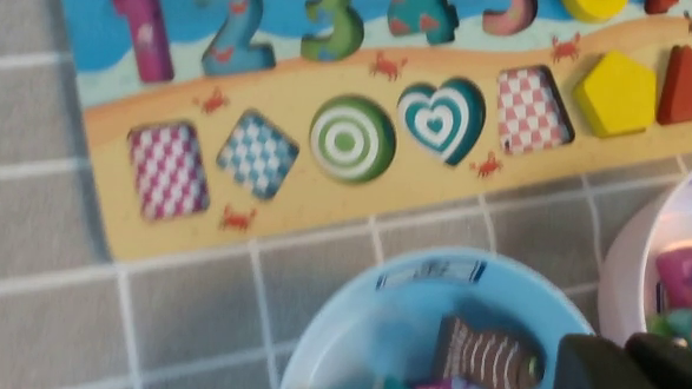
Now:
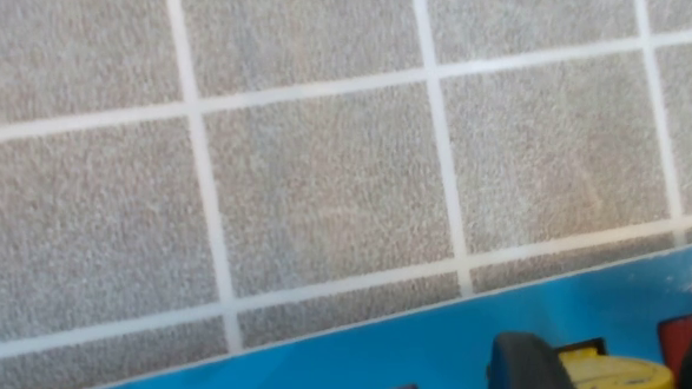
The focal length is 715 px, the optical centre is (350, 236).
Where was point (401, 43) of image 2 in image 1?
out of view
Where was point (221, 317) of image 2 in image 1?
out of view
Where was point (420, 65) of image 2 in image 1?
out of view
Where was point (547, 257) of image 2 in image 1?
out of view
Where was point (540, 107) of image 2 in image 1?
out of view
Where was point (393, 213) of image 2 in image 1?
out of view
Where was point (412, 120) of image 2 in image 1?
out of view
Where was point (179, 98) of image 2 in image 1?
out of view
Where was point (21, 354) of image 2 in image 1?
out of view
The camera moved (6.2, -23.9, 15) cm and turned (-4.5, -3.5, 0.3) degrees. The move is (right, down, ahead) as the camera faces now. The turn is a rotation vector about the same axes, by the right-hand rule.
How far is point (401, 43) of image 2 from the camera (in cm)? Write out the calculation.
Same point in image 1: out of view, so can't triangulate
Depth by eye: about 14.9 cm
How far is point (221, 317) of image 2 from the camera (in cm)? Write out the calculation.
Same point in image 1: out of view, so can't triangulate
Depth by eye: about 14.0 cm
